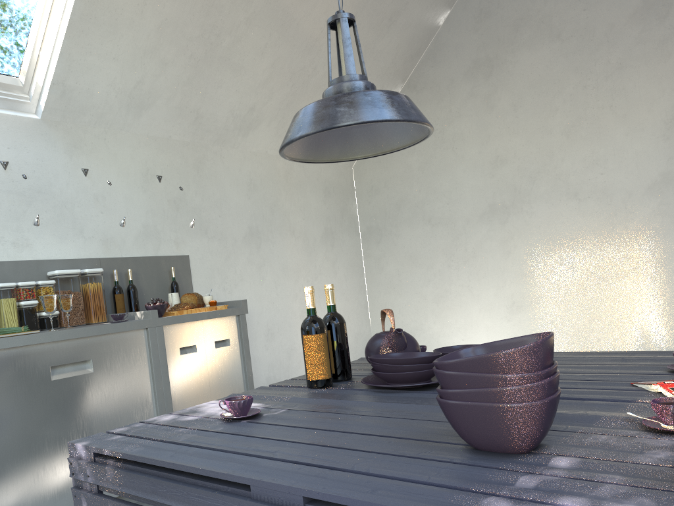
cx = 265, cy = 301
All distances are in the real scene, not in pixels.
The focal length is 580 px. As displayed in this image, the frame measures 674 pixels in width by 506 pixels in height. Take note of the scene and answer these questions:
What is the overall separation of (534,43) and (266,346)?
135 inches

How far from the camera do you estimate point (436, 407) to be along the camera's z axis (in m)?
1.47

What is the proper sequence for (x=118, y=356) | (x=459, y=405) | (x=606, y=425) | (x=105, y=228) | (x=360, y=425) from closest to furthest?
(x=459, y=405) → (x=606, y=425) → (x=360, y=425) → (x=118, y=356) → (x=105, y=228)

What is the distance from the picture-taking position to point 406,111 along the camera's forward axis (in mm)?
1449

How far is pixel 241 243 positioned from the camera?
4.82 m

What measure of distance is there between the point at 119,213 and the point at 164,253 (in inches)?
17.4

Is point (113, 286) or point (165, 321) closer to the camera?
point (165, 321)

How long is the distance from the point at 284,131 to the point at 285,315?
1.62 m

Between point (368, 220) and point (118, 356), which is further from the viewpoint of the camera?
point (368, 220)

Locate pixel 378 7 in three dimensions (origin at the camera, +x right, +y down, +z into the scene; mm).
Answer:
(939, -2396, 4688)

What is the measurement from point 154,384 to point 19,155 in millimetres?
1598

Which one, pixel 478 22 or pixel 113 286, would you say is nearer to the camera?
pixel 113 286

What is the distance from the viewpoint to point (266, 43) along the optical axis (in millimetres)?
4250

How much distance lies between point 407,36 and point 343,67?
4.09 meters

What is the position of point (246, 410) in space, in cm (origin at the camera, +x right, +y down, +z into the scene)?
(-6, 30, 160)

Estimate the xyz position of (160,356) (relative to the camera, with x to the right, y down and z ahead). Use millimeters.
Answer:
(-630, 322, 3440)

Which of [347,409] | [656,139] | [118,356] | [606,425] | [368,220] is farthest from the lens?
[368,220]

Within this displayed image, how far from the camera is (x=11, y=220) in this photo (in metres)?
3.42

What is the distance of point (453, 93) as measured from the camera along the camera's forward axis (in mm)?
5331

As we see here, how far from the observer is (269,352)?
4973 mm

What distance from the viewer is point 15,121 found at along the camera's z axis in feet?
11.4

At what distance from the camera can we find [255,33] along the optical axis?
13.6ft

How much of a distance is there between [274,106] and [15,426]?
3.25 metres
